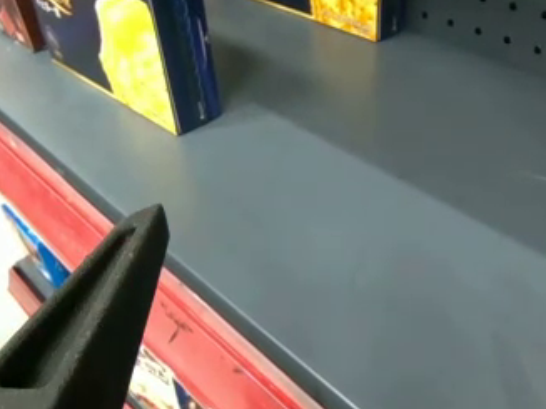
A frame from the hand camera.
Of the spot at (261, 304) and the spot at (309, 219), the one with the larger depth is the spot at (309, 219).
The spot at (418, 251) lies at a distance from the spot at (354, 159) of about three inches.
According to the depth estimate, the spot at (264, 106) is fifteen inches from the camera.
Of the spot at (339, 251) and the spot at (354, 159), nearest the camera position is the spot at (339, 251).
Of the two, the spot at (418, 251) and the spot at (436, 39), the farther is the spot at (436, 39).
